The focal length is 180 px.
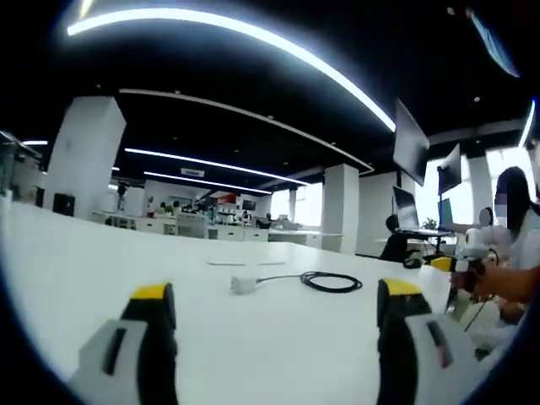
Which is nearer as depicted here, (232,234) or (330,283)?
(330,283)

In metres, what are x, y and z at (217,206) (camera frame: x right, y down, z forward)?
(-1.996, 0.158, 6.082)

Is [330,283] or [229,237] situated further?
[229,237]

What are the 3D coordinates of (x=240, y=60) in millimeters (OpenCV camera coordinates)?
(-434, -1827, 1726)

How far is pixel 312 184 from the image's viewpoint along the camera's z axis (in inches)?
242.56

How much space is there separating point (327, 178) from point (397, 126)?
4437mm

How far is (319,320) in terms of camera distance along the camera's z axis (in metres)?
0.239

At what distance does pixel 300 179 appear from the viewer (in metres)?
6.111

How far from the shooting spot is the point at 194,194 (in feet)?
20.298

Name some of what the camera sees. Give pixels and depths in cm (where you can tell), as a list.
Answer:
- black Type-C cable [332, 282]
- small white charger adapter [243, 285]: 35.3 cm
- white desk [101, 269]

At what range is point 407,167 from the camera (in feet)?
2.502

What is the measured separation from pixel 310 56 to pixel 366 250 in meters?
4.914

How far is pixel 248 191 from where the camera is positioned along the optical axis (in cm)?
651.1

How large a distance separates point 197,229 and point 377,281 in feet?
6.643

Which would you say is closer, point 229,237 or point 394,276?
point 394,276

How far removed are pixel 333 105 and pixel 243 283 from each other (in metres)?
3.054

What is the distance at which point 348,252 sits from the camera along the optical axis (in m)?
4.312

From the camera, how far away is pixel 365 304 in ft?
0.938
